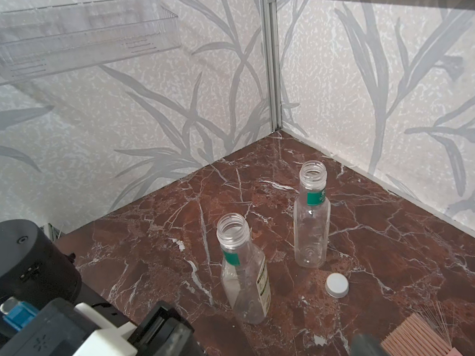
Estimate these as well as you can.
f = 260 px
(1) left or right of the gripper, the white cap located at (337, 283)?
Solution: right
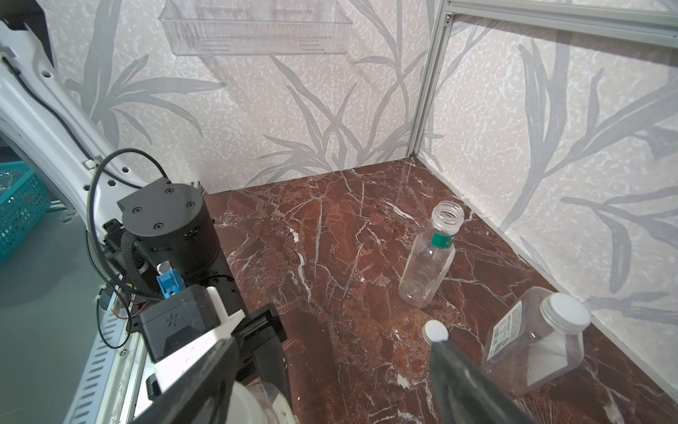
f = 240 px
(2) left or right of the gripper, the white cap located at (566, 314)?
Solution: right
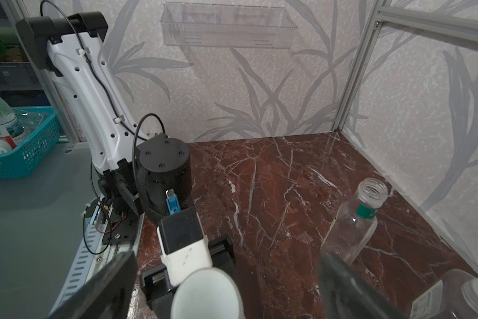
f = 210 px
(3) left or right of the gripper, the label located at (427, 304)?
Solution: right
